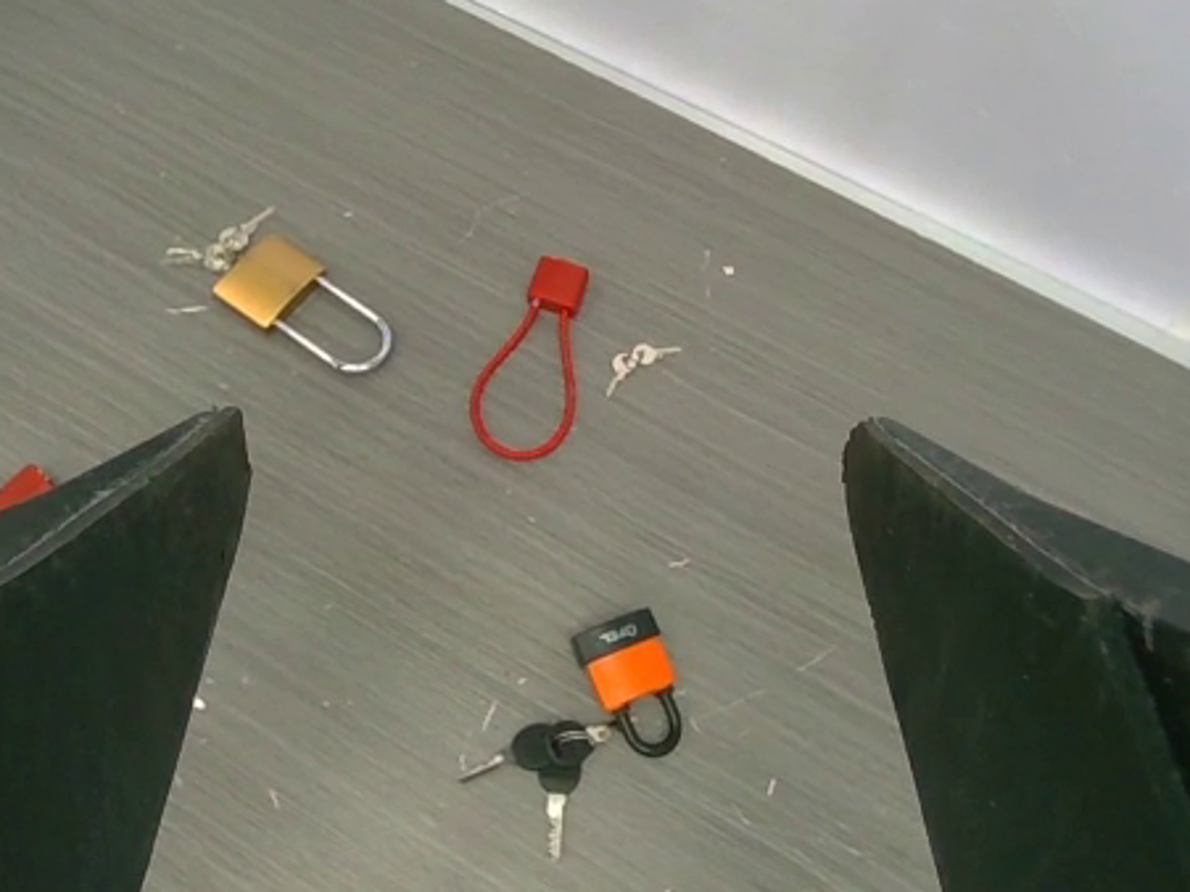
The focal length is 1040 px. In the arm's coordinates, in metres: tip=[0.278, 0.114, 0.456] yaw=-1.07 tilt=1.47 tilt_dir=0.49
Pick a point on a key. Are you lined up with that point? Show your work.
Key: pixel (558, 779)
Spot straight below the gripper: (462, 839)
Offset right in the picture ≈ 0.047 m
Offset up in the picture ≈ 0.028 m
Picture right, in the arm's axes = (cos(yaw), sin(yaw)) = (cos(-1.07), sin(-1.07)) = (0.480, -0.877)
Picture up, in the arm's axes = (-sin(yaw), cos(yaw)) = (0.877, 0.480)
Move = offset right × picture right + offset up × picture up = 0.047 × (0.480, -0.877) + 0.028 × (0.877, 0.480) = (0.047, -0.028) m
Target = tip + move = (0.278, 0.114) + (0.047, -0.028) = (0.325, 0.086) m
Distance to move = √(0.047² + (-0.028)²) = 0.055 m
Lined up (within 0.02 m)? 0.055 ≥ 0.02, so no
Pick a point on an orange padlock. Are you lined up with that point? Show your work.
Orange padlock: pixel (621, 653)
Spot straight below the gripper: (462, 839)
Offset right in the picture ≈ 0.078 m
Offset up in the picture ≈ 0.087 m
Picture right, in the arm's axes = (cos(yaw), sin(yaw)) = (cos(-1.07), sin(-1.07)) = (0.480, -0.877)
Picture up, in the arm's axes = (-sin(yaw), cos(yaw)) = (0.877, 0.480)
Move = offset right × picture right + offset up × picture up = 0.078 × (0.480, -0.877) + 0.087 × (0.877, 0.480) = (0.114, -0.027) m
Target = tip + move = (0.278, 0.114) + (0.114, -0.027) = (0.392, 0.087) m
Distance to move = √(0.114² + (-0.027)²) = 0.117 m
Lined up (within 0.02 m)? 0.117 ≥ 0.02, so no
